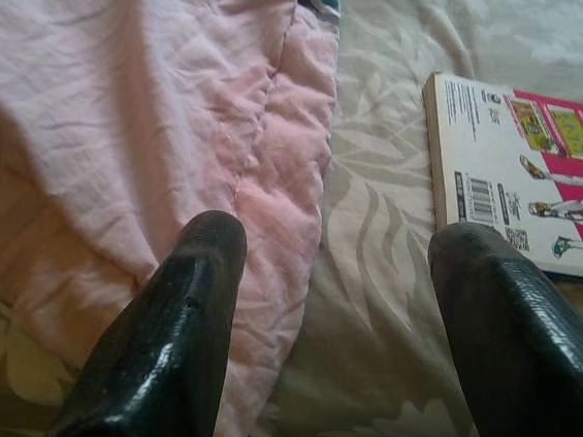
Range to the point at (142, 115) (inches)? 8.6 inches
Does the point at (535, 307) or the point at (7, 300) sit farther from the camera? the point at (7, 300)
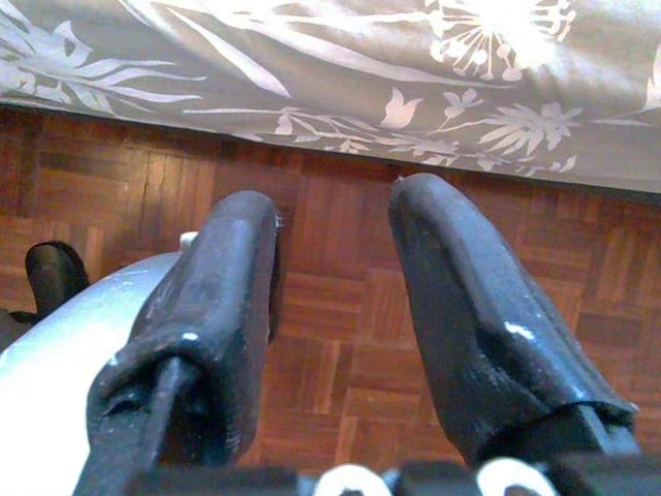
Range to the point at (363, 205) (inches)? 27.5 inches
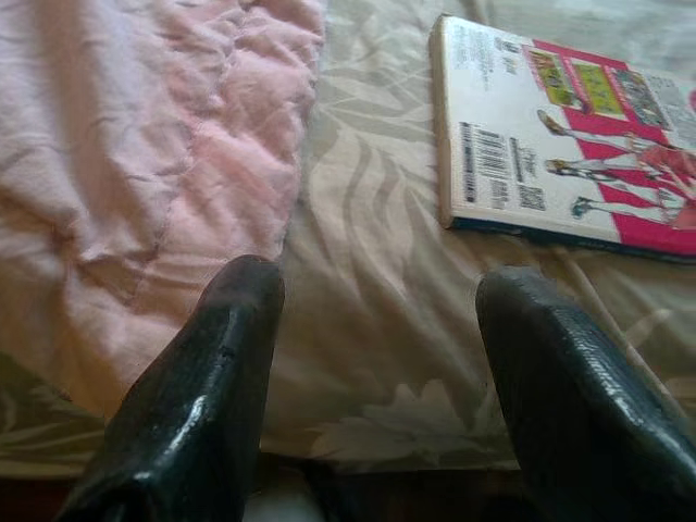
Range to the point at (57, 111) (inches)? 6.7 inches
